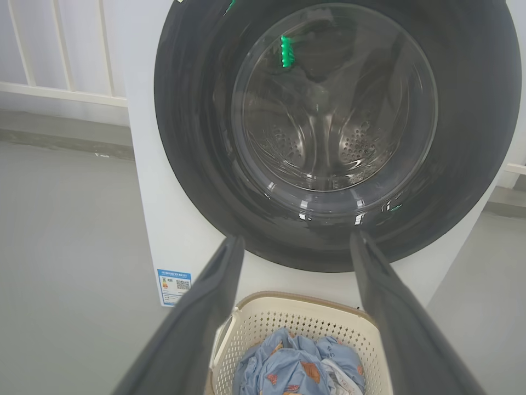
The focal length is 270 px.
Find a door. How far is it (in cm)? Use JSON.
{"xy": [200, 137], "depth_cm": 38.0}
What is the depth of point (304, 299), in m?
0.528
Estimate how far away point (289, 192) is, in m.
0.459
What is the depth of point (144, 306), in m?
0.602
